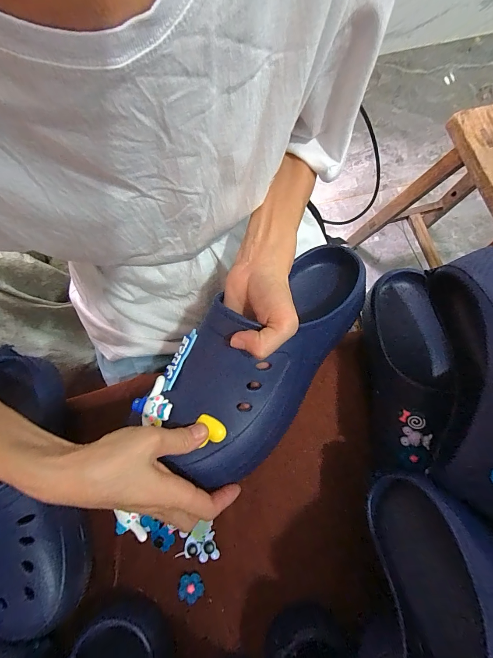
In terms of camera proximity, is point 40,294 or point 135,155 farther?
point 40,294

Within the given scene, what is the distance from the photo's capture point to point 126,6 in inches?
5.38

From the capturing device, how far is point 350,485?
332 mm

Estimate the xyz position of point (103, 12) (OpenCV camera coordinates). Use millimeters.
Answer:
(-62, -138, 135)

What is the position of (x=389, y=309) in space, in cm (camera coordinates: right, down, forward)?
(17.6, -2.4, 38.3)

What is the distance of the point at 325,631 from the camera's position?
0.280 m

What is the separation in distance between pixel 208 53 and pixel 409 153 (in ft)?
4.650

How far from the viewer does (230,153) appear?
0.796 feet

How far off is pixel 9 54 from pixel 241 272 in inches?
7.31

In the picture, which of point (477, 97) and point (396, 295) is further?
point (477, 97)

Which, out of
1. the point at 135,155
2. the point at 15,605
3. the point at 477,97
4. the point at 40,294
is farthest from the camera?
the point at 477,97

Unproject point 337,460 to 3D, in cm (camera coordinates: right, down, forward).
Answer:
(10.2, 14.7, 34.6)

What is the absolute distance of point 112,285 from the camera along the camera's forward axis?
401 millimetres

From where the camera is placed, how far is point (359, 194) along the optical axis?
1.200m

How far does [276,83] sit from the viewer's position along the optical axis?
21.0 cm

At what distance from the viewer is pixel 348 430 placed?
0.352 meters

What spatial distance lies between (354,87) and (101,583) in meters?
0.520

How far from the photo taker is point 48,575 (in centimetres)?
28.0

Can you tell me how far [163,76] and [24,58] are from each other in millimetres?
65

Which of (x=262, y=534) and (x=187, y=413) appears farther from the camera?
(x=262, y=534)

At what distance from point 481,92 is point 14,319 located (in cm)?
201.6

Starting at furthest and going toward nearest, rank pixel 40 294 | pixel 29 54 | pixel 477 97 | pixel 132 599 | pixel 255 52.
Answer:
pixel 477 97, pixel 40 294, pixel 132 599, pixel 255 52, pixel 29 54

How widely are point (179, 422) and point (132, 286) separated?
0.204 m
